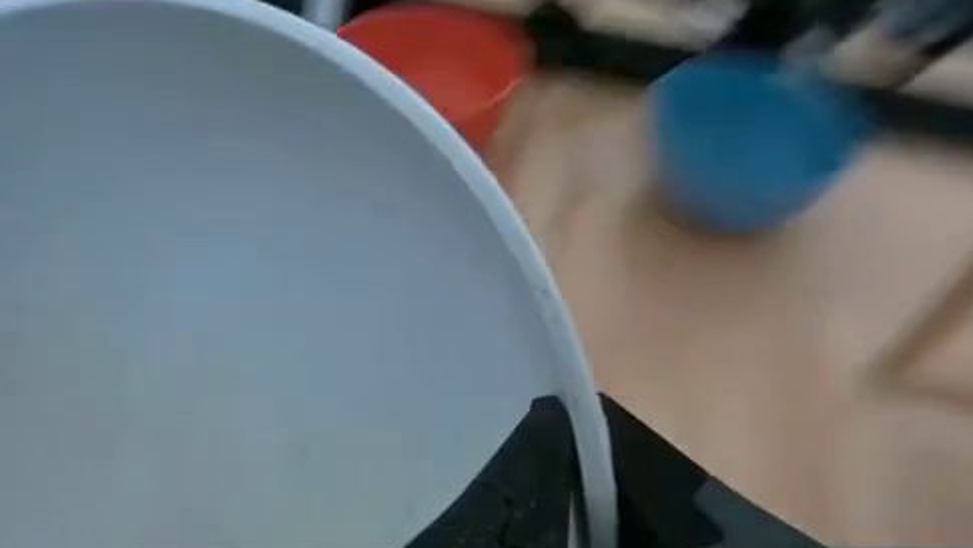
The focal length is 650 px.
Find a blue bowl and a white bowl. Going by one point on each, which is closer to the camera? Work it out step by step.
Blue bowl: pixel (763, 129), depth ≈ 48.3 cm
White bowl: pixel (219, 338), depth ≈ 14.1 cm
Comparison: 14.1 < 48.3
Closer to the camera: white bowl
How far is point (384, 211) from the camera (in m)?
0.122
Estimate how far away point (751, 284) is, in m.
0.456
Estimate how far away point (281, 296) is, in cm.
13.6
